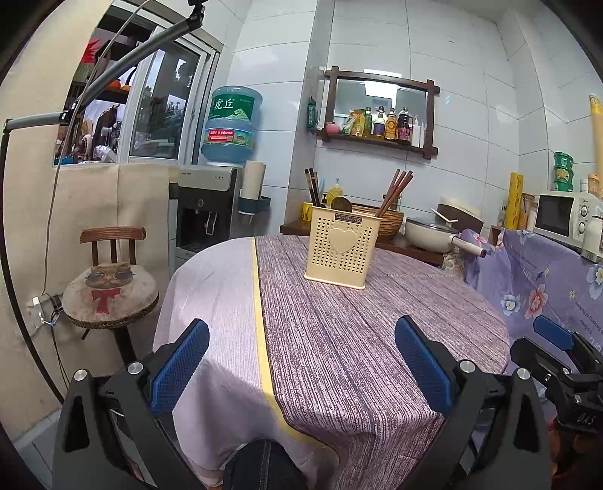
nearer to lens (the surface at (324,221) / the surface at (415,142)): The surface at (324,221).
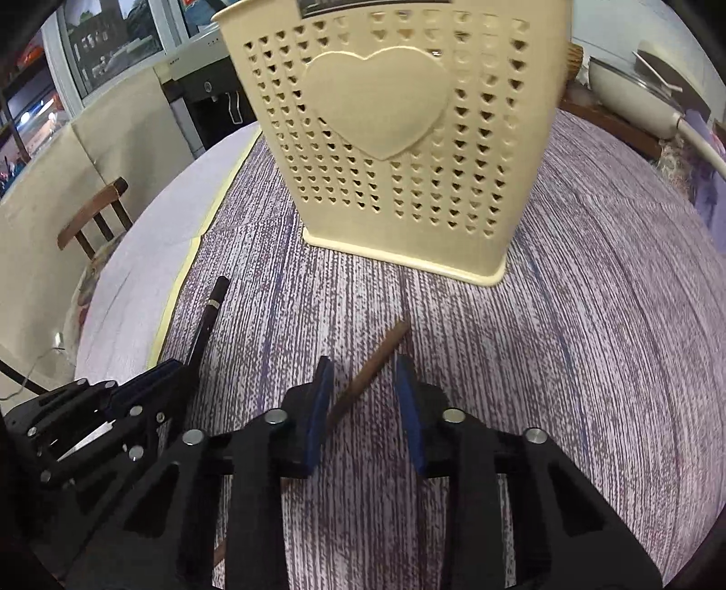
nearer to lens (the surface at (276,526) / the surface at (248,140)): The surface at (276,526).
